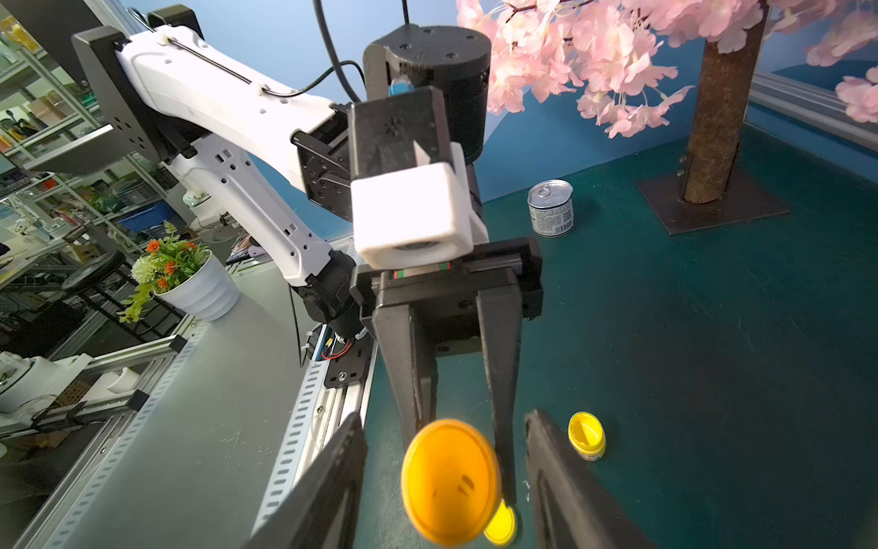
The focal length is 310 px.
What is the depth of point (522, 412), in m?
0.365
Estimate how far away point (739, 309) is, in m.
0.361
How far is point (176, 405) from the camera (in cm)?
58.8
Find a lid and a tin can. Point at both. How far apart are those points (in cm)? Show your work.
Lid: pixel (449, 465), depth ≈ 10.1 cm
Tin can: pixel (550, 197), depth ≈ 53.6 cm
Difference in the image plane ≈ 24.8 cm
Depth difference = 53.6 - 10.1 = 43.5 cm
Distance = √(difference in the image plane² + depth difference²) = √(24.8² + 43.5²) = 50.1 cm
